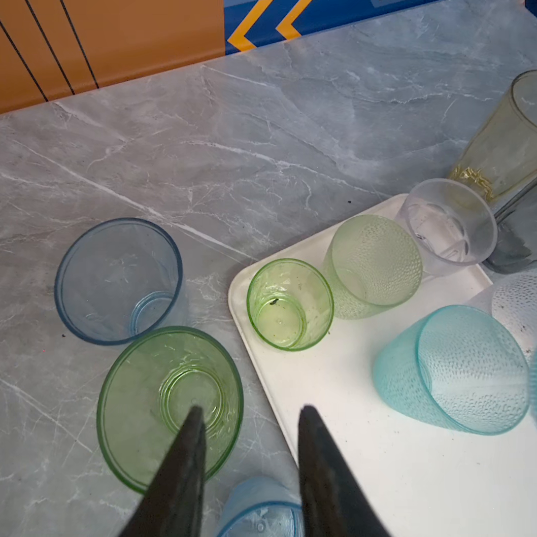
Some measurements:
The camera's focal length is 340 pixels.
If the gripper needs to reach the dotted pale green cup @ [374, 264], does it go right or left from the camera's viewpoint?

right

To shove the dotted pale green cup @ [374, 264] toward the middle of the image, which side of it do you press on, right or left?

right

